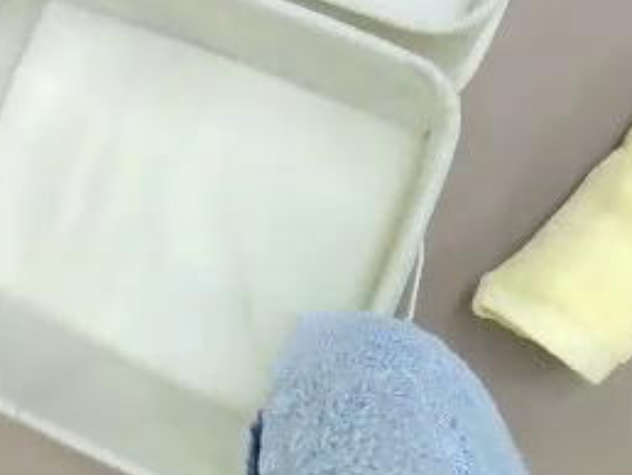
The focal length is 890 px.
> how far apart the surface at 243,299 and the surface at 498,290
A rough figure will do.
approx. 15 centimetres
> Depth reading at the surface at 243,299? A rough figure will do.
approx. 52 centimetres
> Check whether the distance from the camera to the surface at 498,290 is below 90 centimetres. Answer yes or no.
yes
> So how far away from us is the surface at 439,326 in this picture? A rough figure will do.
approx. 52 centimetres
